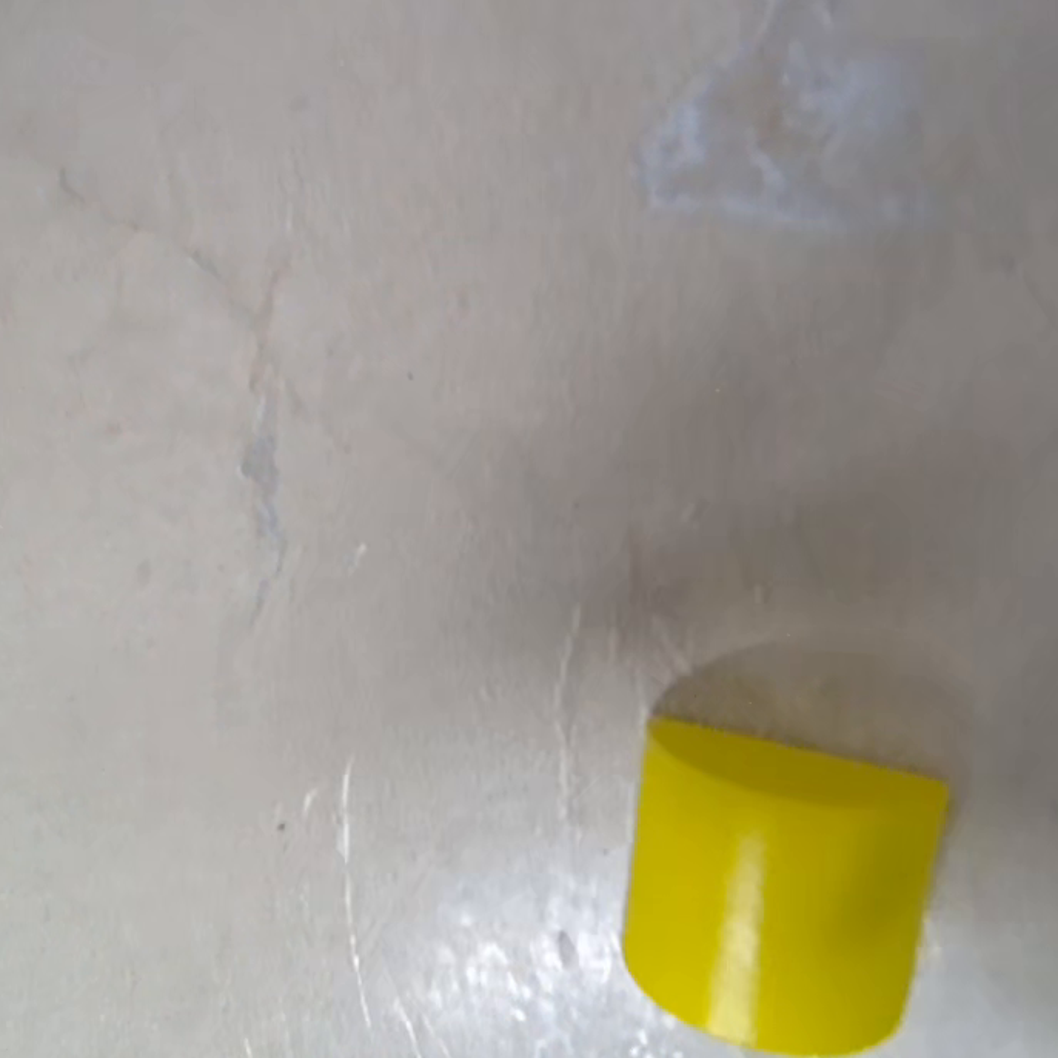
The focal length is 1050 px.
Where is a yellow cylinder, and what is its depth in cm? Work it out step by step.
Position in the image: (778, 889)
Edge pixels: (630, 864), (922, 926)
Apparent span = sqrt((922 - 630)**2 + (926 - 864)**2) = 299 px
Physical span ~ 3.3 cm
Depth = focal length * physical span / apparent span = 1050 * 3.3 / 299 = 11.6 cm
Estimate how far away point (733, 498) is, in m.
0.125
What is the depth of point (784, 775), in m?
0.120
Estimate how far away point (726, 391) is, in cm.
12.3
